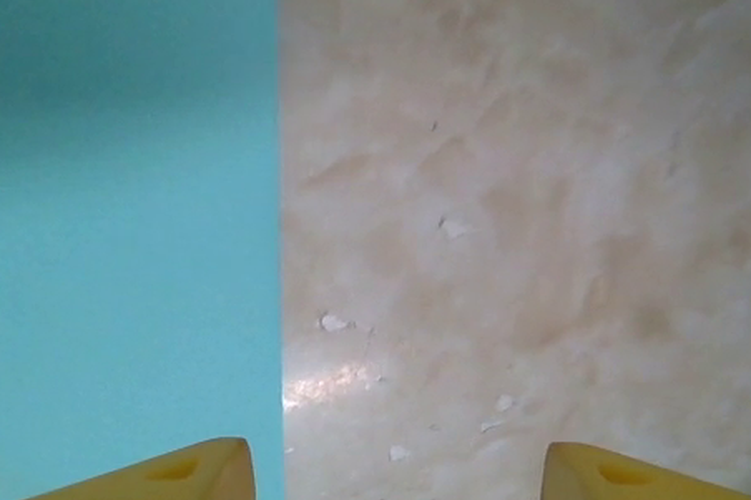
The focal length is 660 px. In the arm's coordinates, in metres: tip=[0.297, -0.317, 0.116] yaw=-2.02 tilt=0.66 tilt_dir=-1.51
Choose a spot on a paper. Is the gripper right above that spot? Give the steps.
Paper: pixel (72, 246)
Going straight down, the gripper lands at: (189, 314)
Error right in the image ≈ -0.027 m
Error up in the image ≈ 0.021 m
Image right, in the arm's axes = (cos(yaw), sin(yaw)) = (cos(-2.02), sin(-2.02)) = (-0.434, -0.901)
Image up, in the arm's axes = (-sin(yaw), cos(yaw)) = (0.901, -0.434)
Move = error right × image right + error up × image up = -0.027 × (-0.434, -0.901) + 0.021 × (0.901, -0.434) = (0.031, 0.015) m
New position = tip + move = (0.297, -0.317) + (0.031, 0.015) = (0.328, -0.302) m
Distance to move = √(0.031² + 0.015²) = 0.034 m
Lined up (within 0.02 m)? 0.034 ≥ 0.02, so no
